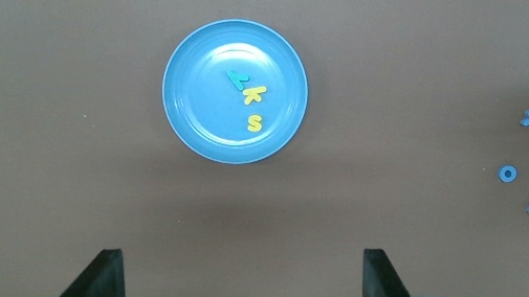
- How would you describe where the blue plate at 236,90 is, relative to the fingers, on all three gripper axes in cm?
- 3.8 centimetres to the left, 4.7 centimetres up, 41.1 centimetres forward
